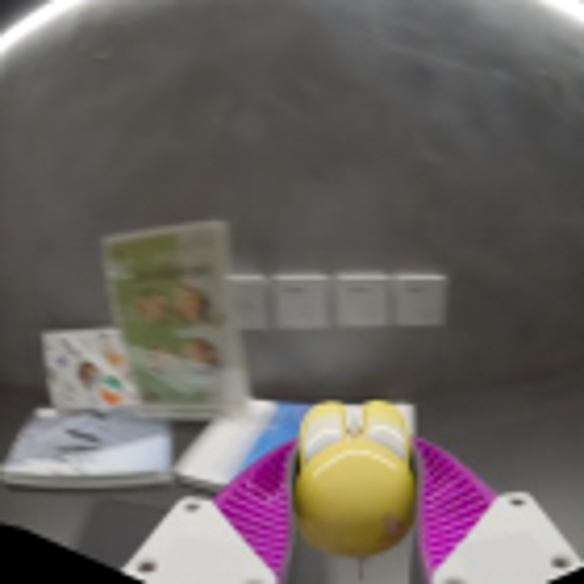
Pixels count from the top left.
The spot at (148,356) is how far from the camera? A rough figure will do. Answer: 567 mm.
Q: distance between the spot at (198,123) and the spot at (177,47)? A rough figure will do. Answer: 173 mm.
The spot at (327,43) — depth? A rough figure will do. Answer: 525 mm.
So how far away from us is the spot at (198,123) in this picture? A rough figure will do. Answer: 561 mm.
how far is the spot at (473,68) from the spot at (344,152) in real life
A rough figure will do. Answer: 309 mm.
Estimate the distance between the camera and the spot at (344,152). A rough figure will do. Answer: 563 mm.
